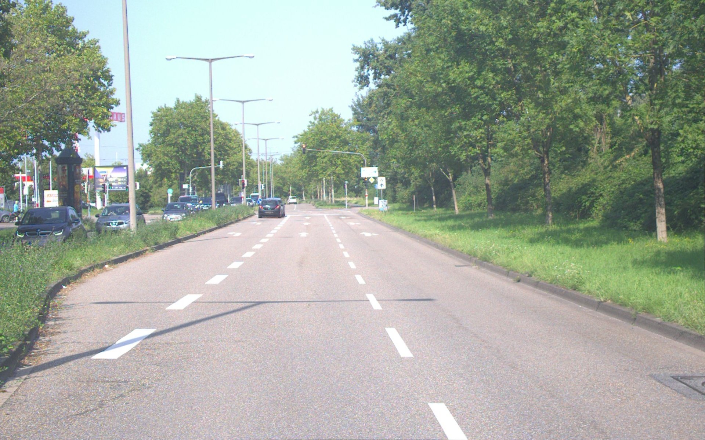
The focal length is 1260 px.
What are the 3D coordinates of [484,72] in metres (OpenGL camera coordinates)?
(4.65, 4.94, -43.47)

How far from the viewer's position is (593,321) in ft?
54.4

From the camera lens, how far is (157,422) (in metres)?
8.81

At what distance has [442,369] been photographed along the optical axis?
1155cm

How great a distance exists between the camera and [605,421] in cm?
880

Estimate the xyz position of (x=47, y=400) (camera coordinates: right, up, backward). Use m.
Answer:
(-2.32, -1.41, -9.64)

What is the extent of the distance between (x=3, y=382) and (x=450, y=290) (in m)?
13.1

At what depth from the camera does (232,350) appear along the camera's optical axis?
13.3 m

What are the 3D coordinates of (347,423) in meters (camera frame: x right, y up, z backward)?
(-0.02, -1.45, -8.83)

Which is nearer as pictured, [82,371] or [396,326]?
[82,371]

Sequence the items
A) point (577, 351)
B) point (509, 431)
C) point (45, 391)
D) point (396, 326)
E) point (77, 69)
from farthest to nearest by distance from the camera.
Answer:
point (77, 69)
point (396, 326)
point (577, 351)
point (45, 391)
point (509, 431)

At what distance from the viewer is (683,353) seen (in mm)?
13021

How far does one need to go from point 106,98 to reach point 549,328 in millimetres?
56592

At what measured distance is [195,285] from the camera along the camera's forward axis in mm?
23889

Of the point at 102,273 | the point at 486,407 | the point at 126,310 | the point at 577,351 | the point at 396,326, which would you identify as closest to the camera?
the point at 486,407

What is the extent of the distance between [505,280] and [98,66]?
4688 centimetres

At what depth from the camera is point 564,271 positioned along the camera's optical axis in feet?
73.8

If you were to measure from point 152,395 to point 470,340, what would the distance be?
5.07 meters

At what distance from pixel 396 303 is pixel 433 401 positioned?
9719 mm

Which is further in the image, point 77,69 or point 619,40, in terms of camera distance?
point 77,69

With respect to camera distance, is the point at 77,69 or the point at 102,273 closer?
the point at 102,273

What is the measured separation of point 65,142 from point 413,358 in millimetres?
63040

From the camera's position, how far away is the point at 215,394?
1009 cm
